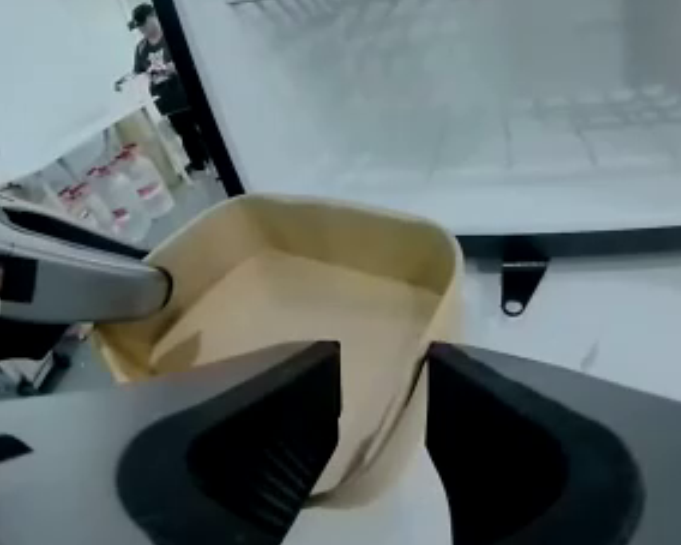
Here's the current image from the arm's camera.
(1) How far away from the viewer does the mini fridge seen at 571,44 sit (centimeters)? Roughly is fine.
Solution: Roughly 26 cm.
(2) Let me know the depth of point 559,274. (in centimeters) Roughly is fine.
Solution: Depth: 23 cm.
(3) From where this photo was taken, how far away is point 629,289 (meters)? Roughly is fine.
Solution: About 0.20 m.
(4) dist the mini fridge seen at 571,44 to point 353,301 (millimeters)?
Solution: Around 328 mm, point to point.
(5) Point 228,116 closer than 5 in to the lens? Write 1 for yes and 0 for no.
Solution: 0
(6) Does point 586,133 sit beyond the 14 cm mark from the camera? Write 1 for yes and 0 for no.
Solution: 1
